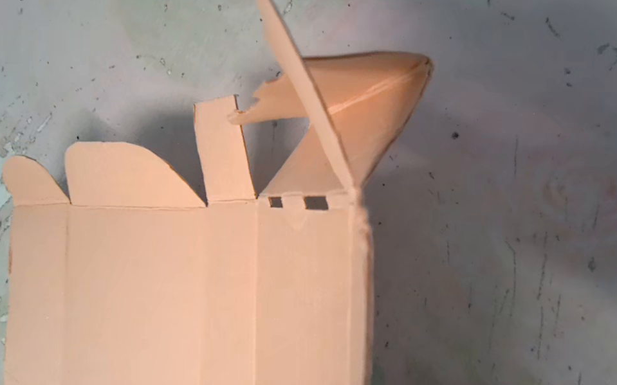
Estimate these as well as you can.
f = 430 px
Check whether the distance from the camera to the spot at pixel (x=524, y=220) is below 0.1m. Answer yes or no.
No
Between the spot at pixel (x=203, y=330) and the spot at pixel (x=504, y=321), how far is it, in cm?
13.4cm
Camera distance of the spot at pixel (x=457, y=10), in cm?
20.2cm
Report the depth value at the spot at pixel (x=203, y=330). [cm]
20.7cm
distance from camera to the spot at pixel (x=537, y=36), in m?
0.185m
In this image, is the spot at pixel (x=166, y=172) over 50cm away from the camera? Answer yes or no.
No
